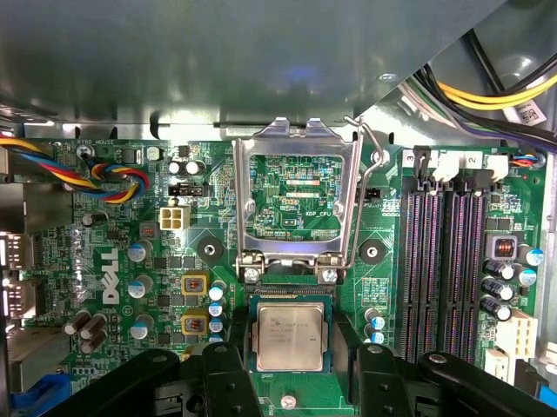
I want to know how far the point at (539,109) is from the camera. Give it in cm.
That's 16.2 cm.
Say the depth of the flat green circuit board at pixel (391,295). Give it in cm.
The flat green circuit board at pixel (391,295) sits about 16.2 cm away.
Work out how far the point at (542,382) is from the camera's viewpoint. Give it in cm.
Depth: 14.6 cm.
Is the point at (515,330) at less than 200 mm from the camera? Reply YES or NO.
YES
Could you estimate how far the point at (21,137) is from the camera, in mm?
That's 154 mm.
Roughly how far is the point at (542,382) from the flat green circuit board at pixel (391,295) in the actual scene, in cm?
Just about 7.1 cm.
